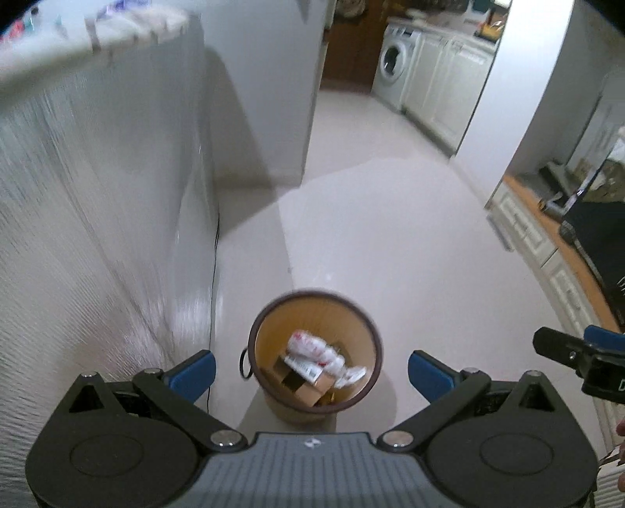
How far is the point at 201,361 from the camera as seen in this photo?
0.399 ft

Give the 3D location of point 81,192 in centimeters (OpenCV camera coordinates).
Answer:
(-15.8, -6.4, 14.7)

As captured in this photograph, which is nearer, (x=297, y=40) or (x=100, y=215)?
(x=100, y=215)

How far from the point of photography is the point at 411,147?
5.734 ft

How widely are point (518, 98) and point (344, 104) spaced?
149.7 centimetres

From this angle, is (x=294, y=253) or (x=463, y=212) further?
(x=463, y=212)

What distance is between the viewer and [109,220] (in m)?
0.20

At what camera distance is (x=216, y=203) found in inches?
38.50

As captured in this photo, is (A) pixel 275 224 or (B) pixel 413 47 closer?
(A) pixel 275 224

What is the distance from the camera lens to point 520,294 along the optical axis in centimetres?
105.3

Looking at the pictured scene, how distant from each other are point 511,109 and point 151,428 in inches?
69.31

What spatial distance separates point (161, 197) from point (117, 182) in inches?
6.53

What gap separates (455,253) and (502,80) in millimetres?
1076

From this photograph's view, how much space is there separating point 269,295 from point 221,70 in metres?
0.79

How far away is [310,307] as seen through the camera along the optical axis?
60.5 cm

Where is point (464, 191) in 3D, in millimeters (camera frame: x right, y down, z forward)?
(908, -555, 1497)

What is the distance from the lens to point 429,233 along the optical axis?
118.4cm

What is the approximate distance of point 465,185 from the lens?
5.075 feet

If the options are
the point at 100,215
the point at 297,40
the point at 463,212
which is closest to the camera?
the point at 100,215

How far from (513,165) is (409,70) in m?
1.33

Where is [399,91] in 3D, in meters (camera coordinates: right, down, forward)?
(0.764, -1.677, 2.035)

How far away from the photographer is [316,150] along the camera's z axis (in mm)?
1489

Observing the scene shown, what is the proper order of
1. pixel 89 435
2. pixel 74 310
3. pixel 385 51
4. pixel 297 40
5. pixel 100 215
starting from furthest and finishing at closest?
pixel 385 51, pixel 297 40, pixel 100 215, pixel 74 310, pixel 89 435
